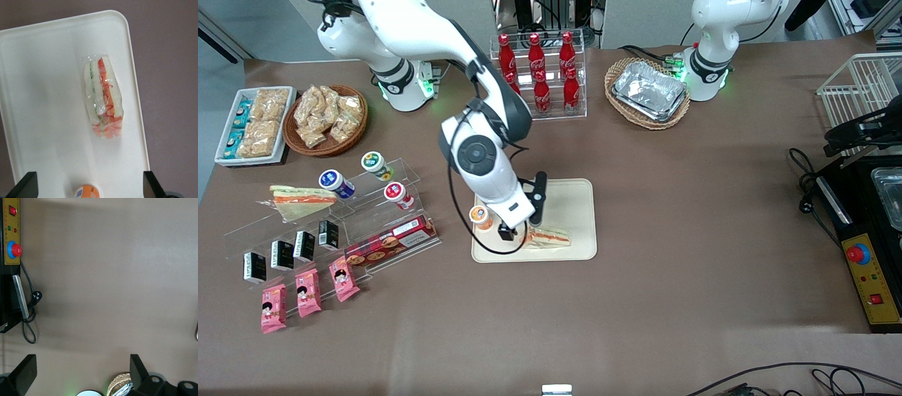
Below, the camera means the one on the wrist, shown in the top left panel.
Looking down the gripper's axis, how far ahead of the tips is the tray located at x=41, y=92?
203 mm.

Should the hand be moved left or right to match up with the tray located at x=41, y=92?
Left.

